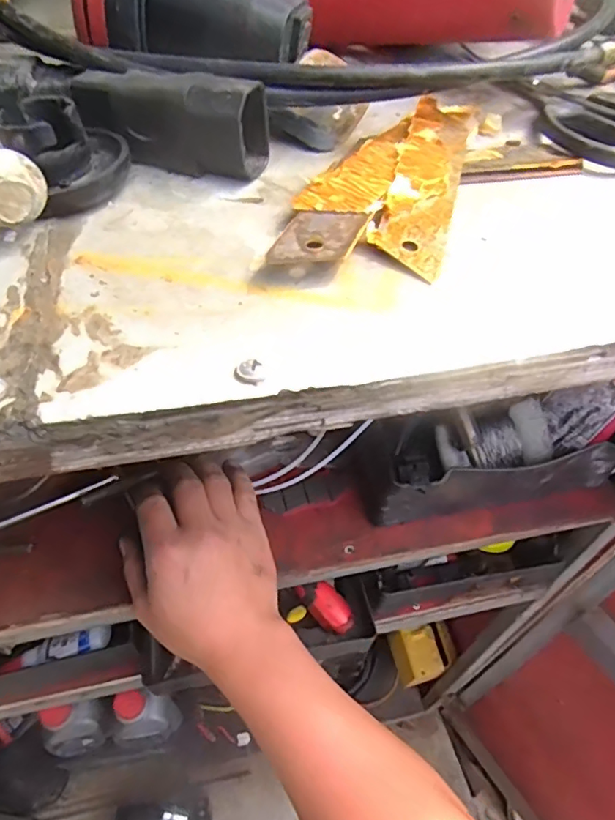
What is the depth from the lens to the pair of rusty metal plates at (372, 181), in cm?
19.5
